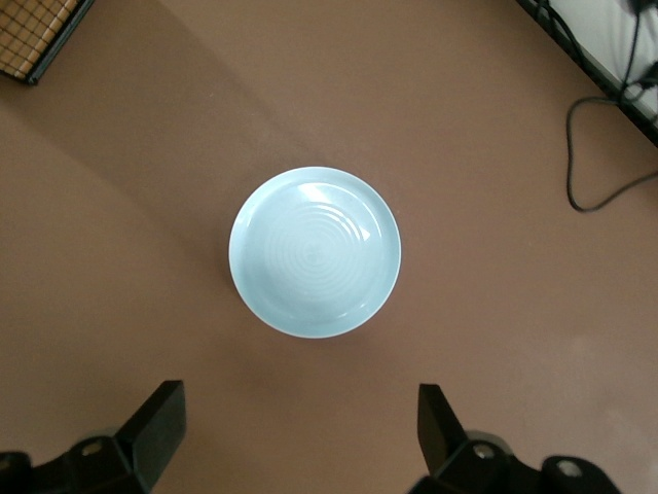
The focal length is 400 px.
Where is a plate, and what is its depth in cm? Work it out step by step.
Location: (316, 249)
Opposite edges: (229, 252), (400, 252)
Size in pixels = 400 − 229 = 171 px
Real size ≈ 18.5 cm
Depth = focal length × real size ÷ size in pixels = 400 × 18.5 ÷ 171 = 43.3 cm
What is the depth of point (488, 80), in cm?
44.3
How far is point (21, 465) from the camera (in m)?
0.114
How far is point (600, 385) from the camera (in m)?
0.490
